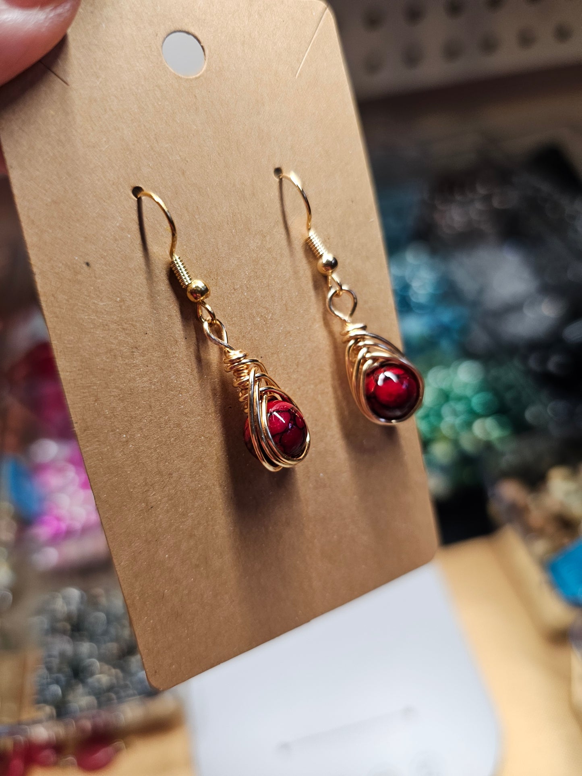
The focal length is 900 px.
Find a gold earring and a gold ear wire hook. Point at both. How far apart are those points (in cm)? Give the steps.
Gold earring: at (251, 377), depth ≈ 12.2 cm
Gold ear wire hook: at (175, 259), depth ≈ 12.3 cm
Gap in the image plane ≈ 1.9 cm
Depth gap = 12.3 - 12.2 = 0.1 cm
Total distance = √(gap in the image plane² + depth gap²) = √(1.9² + 0.1²) = 1.9 cm
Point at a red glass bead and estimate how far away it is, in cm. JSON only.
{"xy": [282, 428], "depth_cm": 12.1}
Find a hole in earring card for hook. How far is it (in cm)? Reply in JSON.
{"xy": [183, 53], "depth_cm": 12.6}
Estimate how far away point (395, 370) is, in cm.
13.0
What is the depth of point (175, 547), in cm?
12.3
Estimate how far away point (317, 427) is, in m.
0.133
